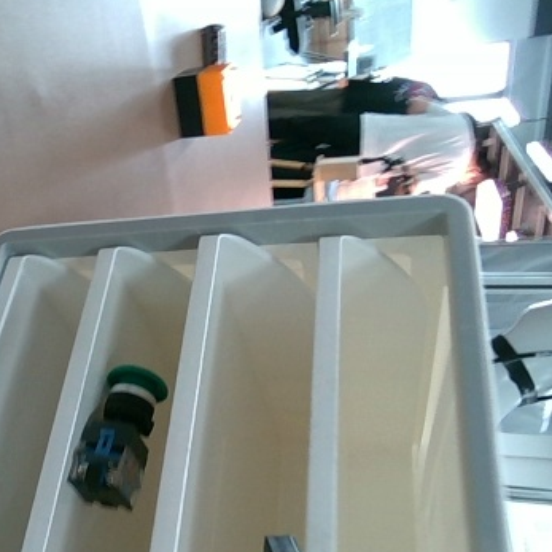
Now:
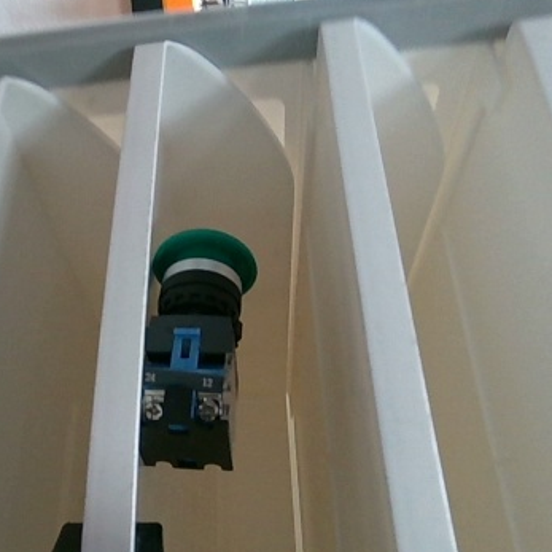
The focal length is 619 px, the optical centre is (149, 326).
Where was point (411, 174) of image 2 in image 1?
[291, 311]
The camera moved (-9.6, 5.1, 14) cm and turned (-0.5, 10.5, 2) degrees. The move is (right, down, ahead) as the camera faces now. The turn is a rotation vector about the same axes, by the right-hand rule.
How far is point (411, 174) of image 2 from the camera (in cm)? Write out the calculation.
In image 1: (291, 311)
Lens distortion: small
Without the rotation = (291, 311) rotated by (0.5, -10.5, -2) degrees = (175, 303)
Disparity in x = 175 − 411 = -236 px
Pixels from centre = 175 − 149 = 26 px
Depth = (focal length × move right − pixels from centre × move ahead) / disparity = (619 × (-9.6) − 26 × 14) / (-236) = (-5942.4 − 364) / (-236) = -6306.4 / (-236) = 26.7 cm
